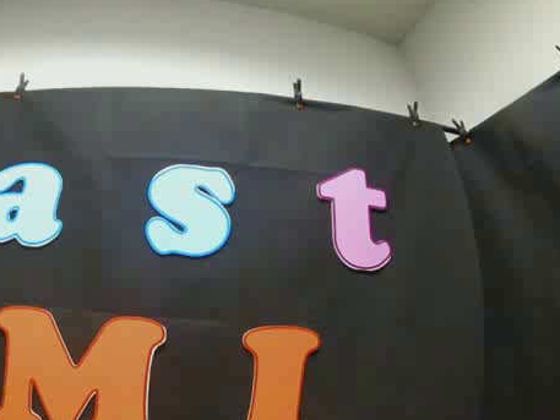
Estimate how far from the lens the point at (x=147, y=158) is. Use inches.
Looking through the camera, the point at (x=147, y=158) is about 38.3 in away.
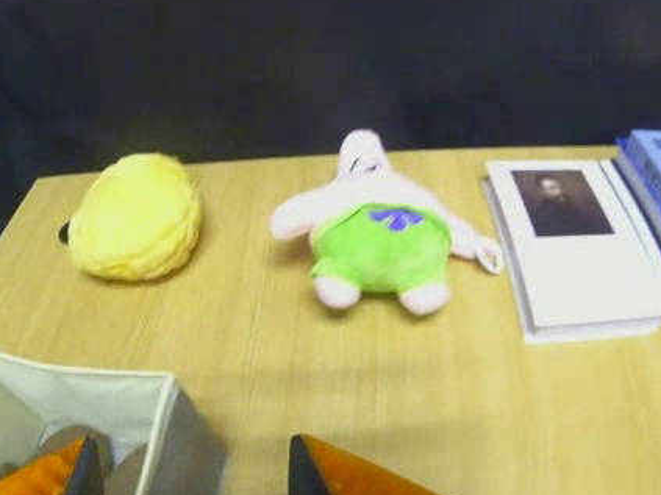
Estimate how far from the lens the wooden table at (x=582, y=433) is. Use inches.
Looking through the camera, the wooden table at (x=582, y=433) is about 16.2 in away.
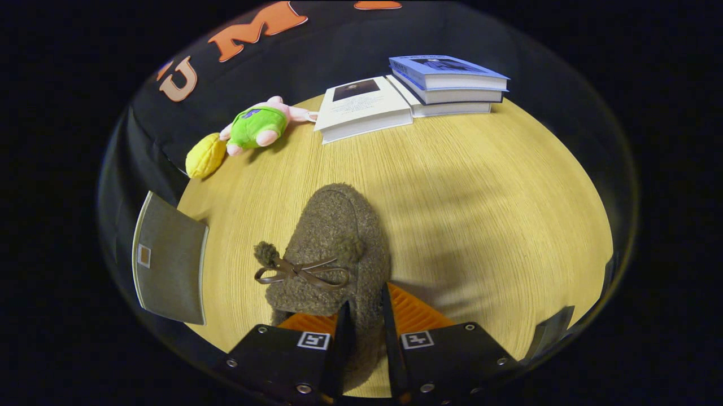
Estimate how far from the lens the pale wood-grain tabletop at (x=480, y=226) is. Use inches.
Looking through the camera, the pale wood-grain tabletop at (x=480, y=226) is about 6.7 in away.
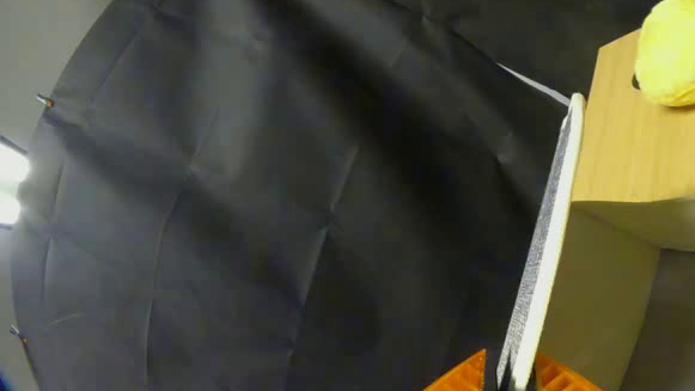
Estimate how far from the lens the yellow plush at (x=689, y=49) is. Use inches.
Looking through the camera, the yellow plush at (x=689, y=49) is about 11.4 in away.
